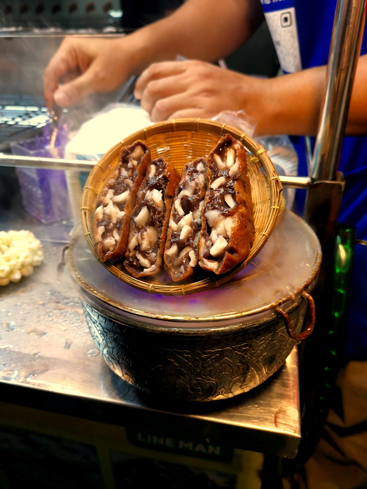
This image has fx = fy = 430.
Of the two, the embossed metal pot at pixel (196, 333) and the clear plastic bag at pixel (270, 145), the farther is the clear plastic bag.
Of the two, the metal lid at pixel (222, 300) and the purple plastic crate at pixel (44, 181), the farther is the purple plastic crate.
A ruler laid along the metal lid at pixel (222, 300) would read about 204 mm.
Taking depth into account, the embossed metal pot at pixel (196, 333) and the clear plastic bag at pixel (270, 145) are 336 mm apart.
